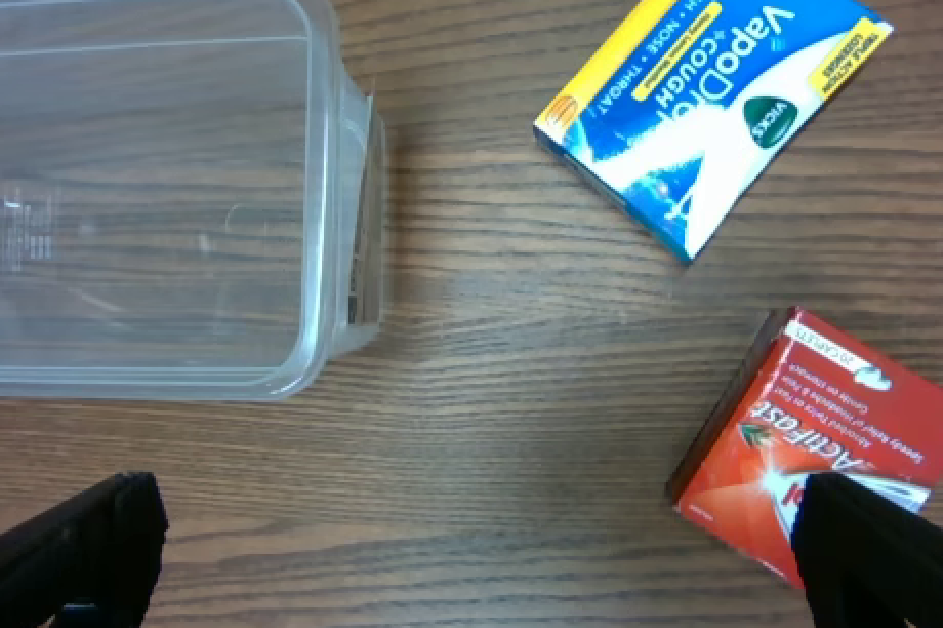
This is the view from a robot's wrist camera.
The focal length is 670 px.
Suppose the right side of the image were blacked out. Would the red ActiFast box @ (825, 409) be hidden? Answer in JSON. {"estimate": "yes"}
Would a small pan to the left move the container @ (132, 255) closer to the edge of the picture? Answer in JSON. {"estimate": "no"}
